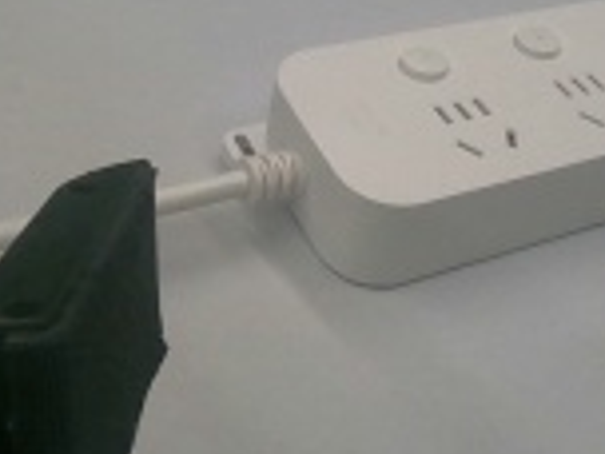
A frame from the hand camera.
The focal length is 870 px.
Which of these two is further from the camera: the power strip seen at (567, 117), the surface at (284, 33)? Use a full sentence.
Ranking the power strip seen at (567, 117) and the surface at (284, 33) by depth, the farther comes out as the surface at (284, 33).

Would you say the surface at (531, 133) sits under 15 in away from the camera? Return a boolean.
true

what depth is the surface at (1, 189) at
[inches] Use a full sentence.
From the lens, the surface at (1, 189) is about 9.3 in away.

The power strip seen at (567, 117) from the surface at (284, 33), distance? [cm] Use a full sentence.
A string stretched from the power strip seen at (567, 117) to the surface at (284, 33) would measure 11.0 cm.

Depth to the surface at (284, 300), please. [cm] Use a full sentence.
The range from the camera to the surface at (284, 300) is 22.1 cm.

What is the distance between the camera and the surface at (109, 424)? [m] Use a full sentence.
Looking through the camera, the surface at (109, 424) is about 0.081 m away.

